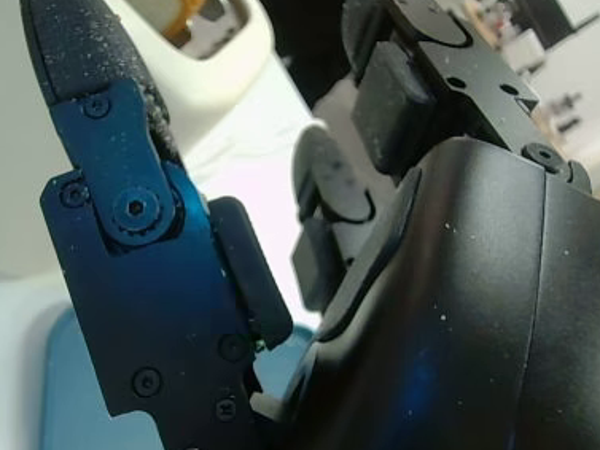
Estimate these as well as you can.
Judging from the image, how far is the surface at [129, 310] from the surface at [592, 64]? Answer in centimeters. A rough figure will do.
Best guess: 415 centimeters.
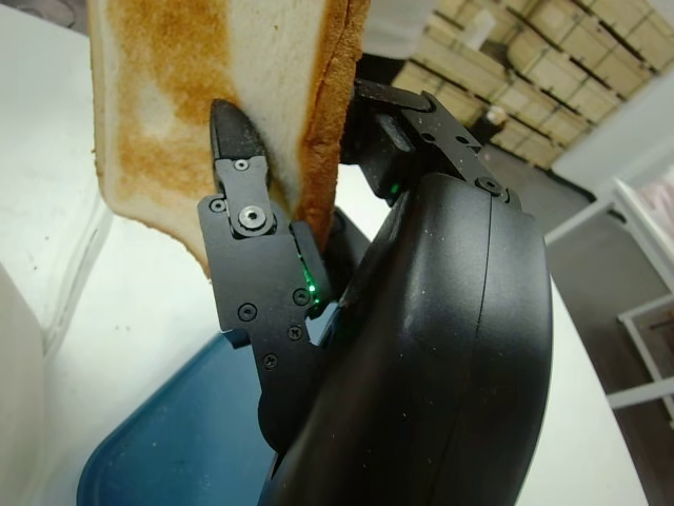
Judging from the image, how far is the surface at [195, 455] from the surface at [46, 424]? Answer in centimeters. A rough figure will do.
Best guess: 8 centimeters.
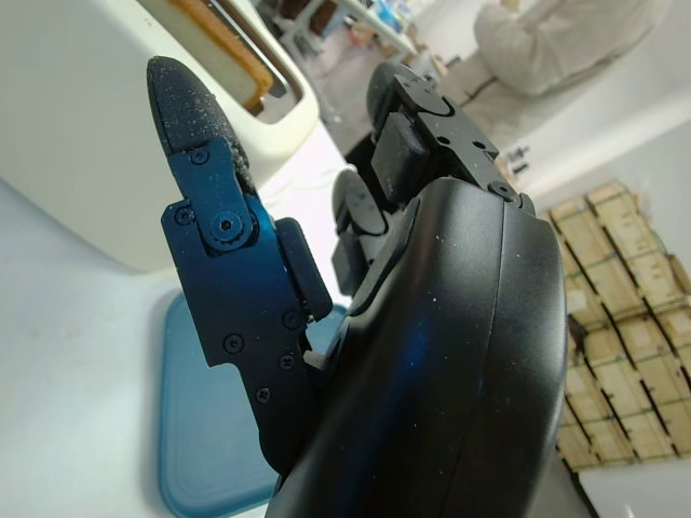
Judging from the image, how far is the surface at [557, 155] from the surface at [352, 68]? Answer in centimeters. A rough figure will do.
Best guess: 236 centimeters.
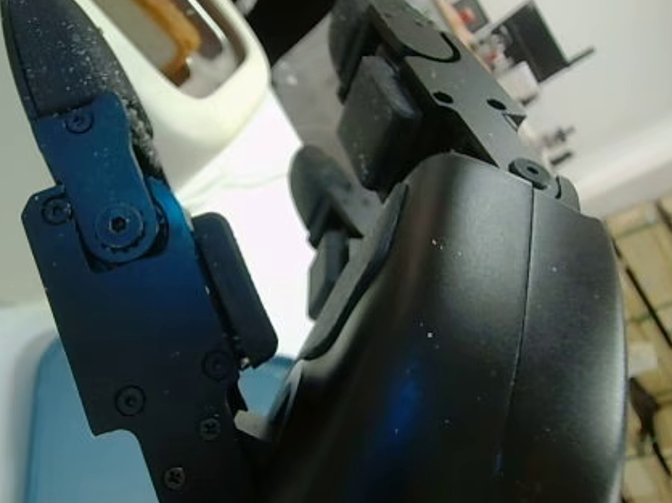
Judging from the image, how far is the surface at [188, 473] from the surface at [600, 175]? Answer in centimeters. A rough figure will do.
Best guess: 417 centimeters.
